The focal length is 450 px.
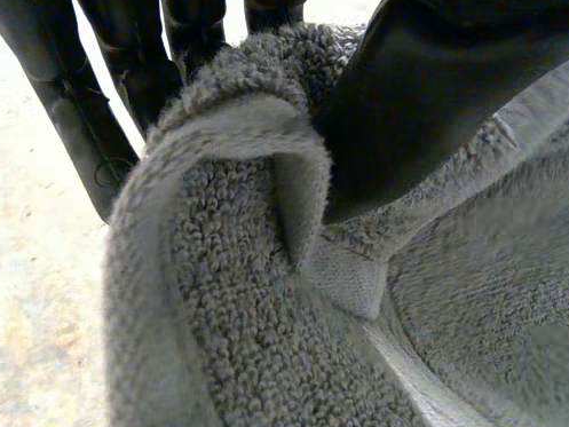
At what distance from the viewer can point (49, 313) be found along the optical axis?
555 millimetres

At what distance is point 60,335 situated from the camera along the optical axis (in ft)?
1.81

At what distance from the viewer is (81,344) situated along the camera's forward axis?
55.9cm

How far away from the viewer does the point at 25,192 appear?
1.916 feet

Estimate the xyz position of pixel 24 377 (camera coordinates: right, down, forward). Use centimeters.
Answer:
(-31.7, 20.0, 52.4)

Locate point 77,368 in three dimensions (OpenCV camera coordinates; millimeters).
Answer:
(-263, 196, 549)

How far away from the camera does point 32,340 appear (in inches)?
21.19

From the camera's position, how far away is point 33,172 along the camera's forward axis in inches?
23.44

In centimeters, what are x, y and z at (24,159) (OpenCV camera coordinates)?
(-35.7, -7.4, 59.5)

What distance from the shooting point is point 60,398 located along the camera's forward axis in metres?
0.53

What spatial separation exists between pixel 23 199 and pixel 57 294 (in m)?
0.14

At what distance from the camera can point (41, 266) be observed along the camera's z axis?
567 mm

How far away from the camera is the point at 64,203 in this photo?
600mm
